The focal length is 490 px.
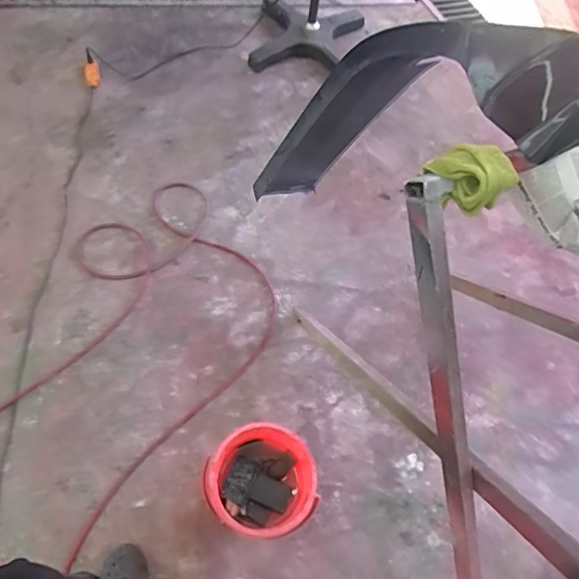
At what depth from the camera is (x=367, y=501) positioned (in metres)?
1.373

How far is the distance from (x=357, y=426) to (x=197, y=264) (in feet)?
2.473

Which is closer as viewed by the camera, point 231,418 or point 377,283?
point 231,418

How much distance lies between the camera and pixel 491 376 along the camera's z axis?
1586 mm

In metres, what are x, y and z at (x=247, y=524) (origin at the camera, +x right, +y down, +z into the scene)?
(-0.104, 0.576, 1.199)

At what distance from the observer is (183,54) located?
2.335 metres

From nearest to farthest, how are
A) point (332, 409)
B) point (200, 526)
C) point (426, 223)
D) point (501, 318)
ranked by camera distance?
point (426, 223) < point (200, 526) < point (332, 409) < point (501, 318)

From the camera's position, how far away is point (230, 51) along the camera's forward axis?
91.27 inches

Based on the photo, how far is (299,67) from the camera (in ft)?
7.244

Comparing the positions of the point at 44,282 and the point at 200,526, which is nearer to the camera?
the point at 200,526

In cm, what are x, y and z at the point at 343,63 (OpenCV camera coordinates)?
(12.2, -50.9, 109.8)

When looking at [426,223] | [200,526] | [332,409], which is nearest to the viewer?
[426,223]

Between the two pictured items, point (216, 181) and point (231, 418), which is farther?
point (216, 181)

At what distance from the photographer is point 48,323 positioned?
5.057 feet

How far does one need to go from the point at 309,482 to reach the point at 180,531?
40.1 centimetres

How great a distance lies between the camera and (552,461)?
149.3 centimetres

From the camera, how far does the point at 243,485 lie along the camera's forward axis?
121.1 centimetres

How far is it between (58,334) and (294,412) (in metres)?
0.780

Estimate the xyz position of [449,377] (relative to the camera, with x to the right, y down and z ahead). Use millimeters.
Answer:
(249, 137, 758)

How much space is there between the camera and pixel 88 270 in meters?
1.618

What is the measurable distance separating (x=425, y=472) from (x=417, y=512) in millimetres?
116

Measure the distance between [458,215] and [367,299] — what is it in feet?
1.766

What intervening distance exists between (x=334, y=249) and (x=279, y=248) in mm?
208
